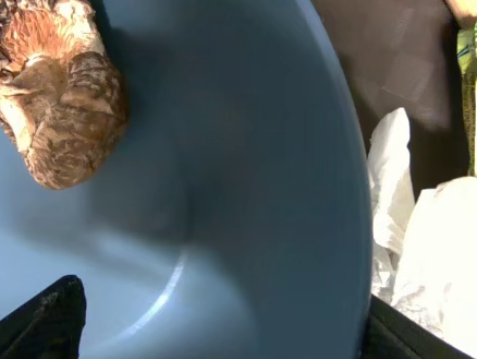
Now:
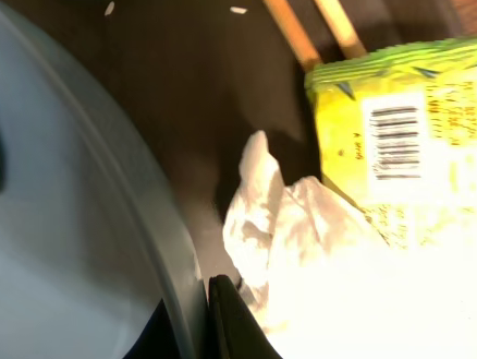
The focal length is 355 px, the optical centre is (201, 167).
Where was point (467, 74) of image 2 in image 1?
out of view
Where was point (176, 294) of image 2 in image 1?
on the gripper
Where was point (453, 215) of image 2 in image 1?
out of view
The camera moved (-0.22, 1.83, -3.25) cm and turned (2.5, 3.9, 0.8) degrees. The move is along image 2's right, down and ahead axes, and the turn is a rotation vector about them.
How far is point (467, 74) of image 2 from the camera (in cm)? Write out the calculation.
Same point in image 1: out of view, so can't triangulate
Depth ~ 10.8 cm
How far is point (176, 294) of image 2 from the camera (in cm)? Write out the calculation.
Same point in image 1: it moves with the camera, so can't triangulate
Depth ~ 7.0 cm
